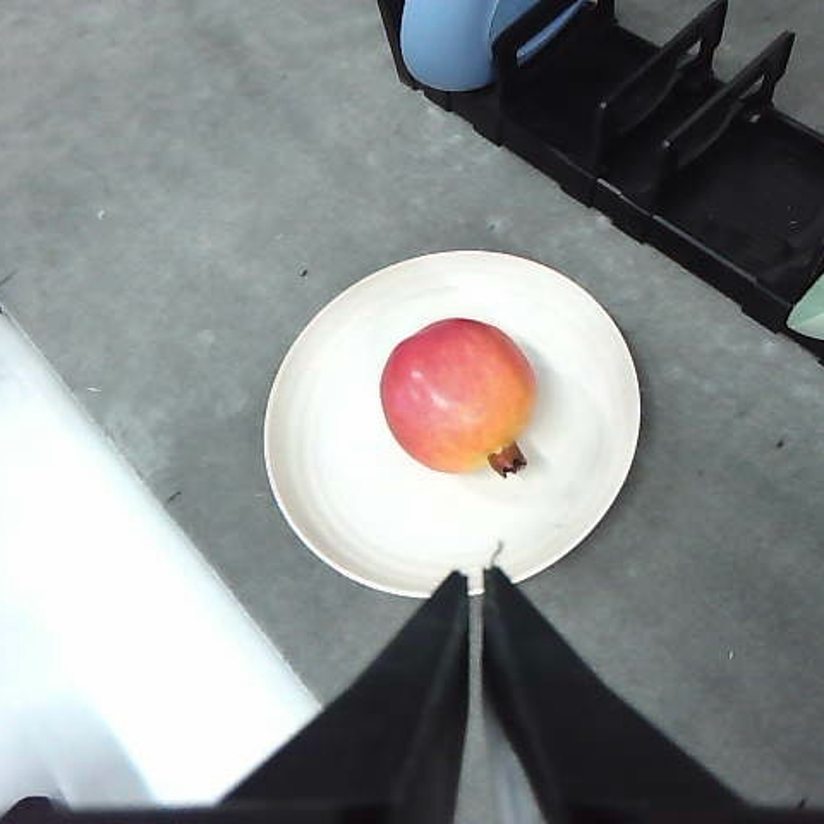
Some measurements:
**Looking at this image, is the pomegranate too wide for a gripper whose fingers open to 3 cm?
A. Yes B. No**
A

**Which way in the image, up or down, should the robot move the white plate at (392, 522) to put it at the pomegranate?
A. up B. down**
A

